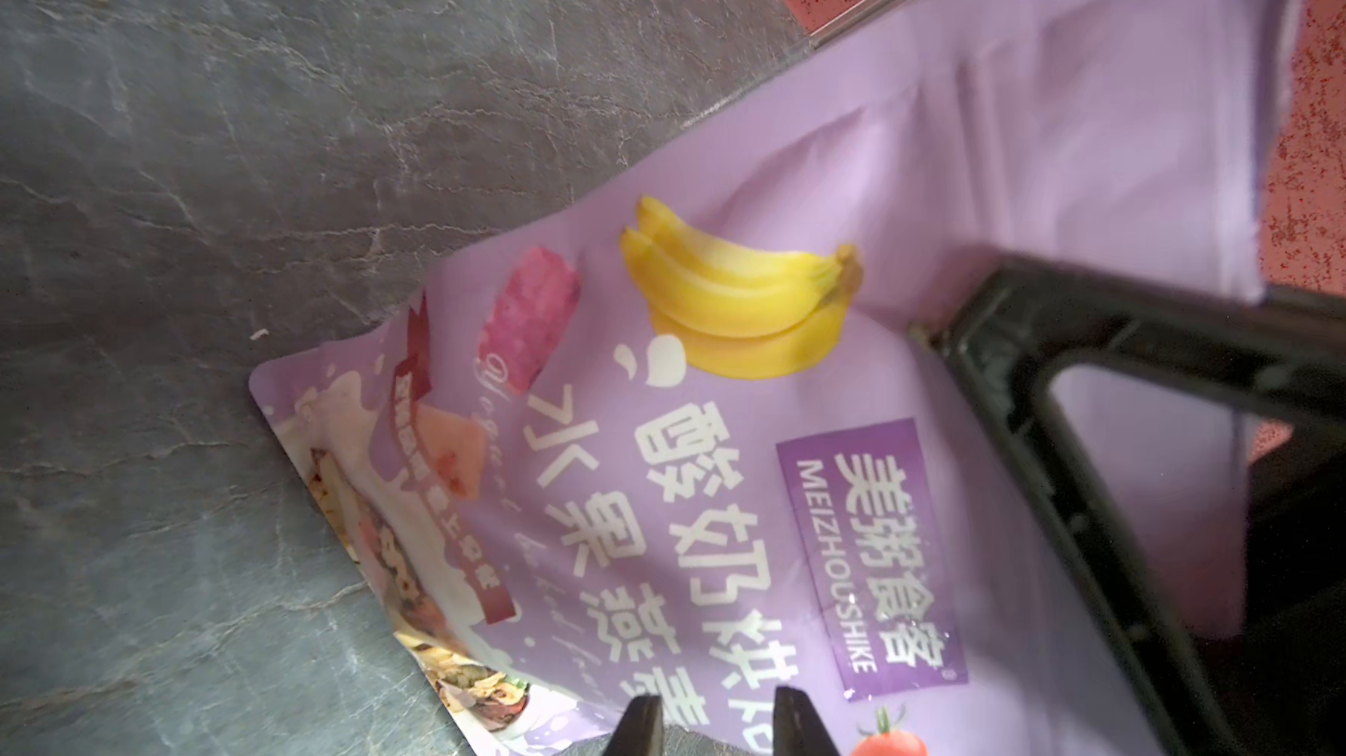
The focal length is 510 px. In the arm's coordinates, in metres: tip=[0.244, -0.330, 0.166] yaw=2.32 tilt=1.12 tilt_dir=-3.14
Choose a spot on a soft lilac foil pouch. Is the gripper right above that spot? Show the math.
Soft lilac foil pouch: at (691, 565)
Going straight down, the gripper lands at: (366, 647)
Gap right in the image: about 0.003 m
Gap up in the image: about 0.026 m
Image right, in the arm's axes = (cos(yaw), sin(yaw)) = (cos(2.32), sin(2.32)) = (-0.681, 0.732)
Image up, in the arm's axes = (-sin(yaw), cos(yaw)) = (-0.732, -0.681)
Move = gap right * image right + gap up * image up = 0.003 * (-0.681, 0.732) + 0.026 * (-0.732, -0.681) = (-0.021, -0.016) m
Target = tip + move = (0.244, -0.330) + (-0.021, -0.016) = (0.223, -0.346) m
Length of the move = sqrt((-0.021)^2 + (-0.016)^2) = 0.026 m
Lined up (within 0.02 m)? 0.026 >= 0.02, so no
